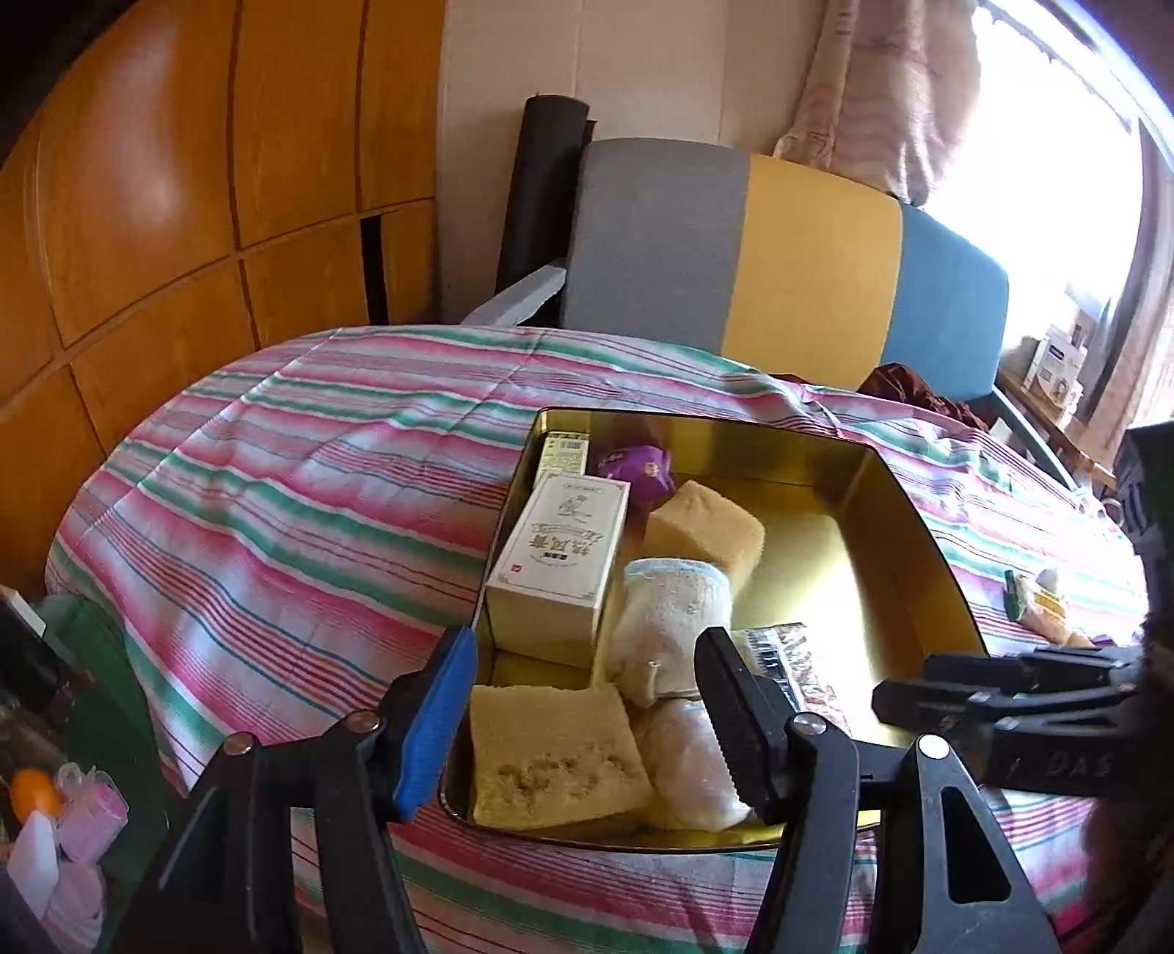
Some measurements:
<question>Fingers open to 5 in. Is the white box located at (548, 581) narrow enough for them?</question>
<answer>Yes.</answer>
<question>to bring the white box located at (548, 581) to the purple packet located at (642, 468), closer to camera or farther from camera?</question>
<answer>Farther.</answer>
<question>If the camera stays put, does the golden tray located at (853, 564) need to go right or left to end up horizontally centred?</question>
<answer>Left.</answer>
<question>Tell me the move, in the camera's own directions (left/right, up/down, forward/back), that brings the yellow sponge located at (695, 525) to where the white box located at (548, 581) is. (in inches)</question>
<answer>3.2 in left / 0.9 in down / 2.3 in back.</answer>
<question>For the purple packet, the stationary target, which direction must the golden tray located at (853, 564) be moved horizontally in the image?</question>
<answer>Left.</answer>
